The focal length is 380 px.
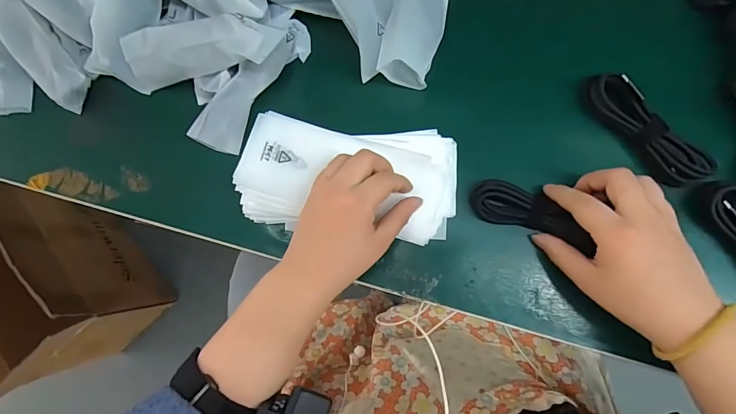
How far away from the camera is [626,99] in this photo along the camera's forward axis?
312mm

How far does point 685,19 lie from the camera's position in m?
0.330

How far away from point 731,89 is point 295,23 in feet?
1.239

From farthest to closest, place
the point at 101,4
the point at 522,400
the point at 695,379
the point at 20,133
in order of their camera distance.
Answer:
the point at 20,133 → the point at 101,4 → the point at 522,400 → the point at 695,379

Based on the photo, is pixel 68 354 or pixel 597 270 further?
pixel 68 354

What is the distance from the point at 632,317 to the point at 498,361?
0.139 m

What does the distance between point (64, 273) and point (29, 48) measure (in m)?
0.696

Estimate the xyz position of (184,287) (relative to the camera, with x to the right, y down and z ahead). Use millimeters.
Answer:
(-540, 237, 1129)

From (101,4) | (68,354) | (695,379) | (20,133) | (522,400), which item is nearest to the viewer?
(695,379)

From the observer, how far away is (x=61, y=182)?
384mm

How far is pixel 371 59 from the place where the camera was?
341 millimetres

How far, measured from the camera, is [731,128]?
1.041 feet

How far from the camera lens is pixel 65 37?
38.3cm

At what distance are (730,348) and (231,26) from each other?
0.419m

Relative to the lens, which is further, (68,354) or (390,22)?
(68,354)

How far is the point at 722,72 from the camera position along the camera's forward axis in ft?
1.043

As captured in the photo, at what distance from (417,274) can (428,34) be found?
0.209 metres

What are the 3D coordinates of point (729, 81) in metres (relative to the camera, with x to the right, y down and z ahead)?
(0.296, -0.103, 0.315)

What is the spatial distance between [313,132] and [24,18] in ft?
1.020

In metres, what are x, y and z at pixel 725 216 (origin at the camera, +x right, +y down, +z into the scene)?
(0.271, 0.007, 0.291)

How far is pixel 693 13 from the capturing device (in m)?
0.327

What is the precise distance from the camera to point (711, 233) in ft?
1.015

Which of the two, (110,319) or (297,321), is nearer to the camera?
(297,321)
